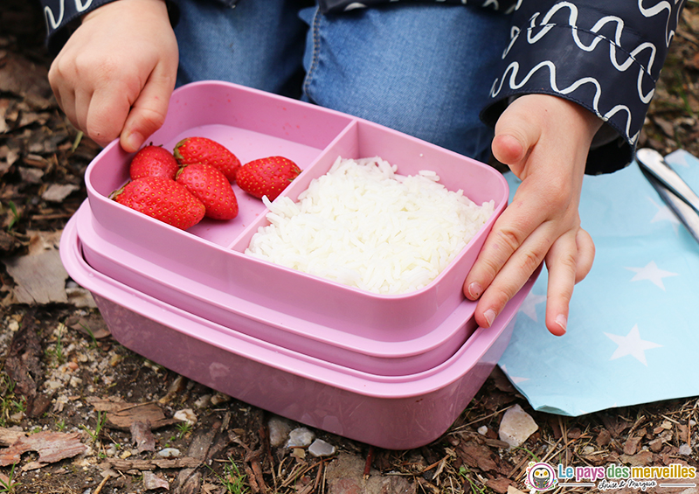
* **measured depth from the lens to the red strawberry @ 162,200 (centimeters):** 38.8
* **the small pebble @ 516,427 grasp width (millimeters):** 18
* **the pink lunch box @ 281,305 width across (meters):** 0.129
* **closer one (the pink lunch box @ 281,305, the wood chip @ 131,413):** pink lunch box
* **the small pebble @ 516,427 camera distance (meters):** 0.416
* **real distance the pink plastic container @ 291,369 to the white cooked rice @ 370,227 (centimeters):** 7.4
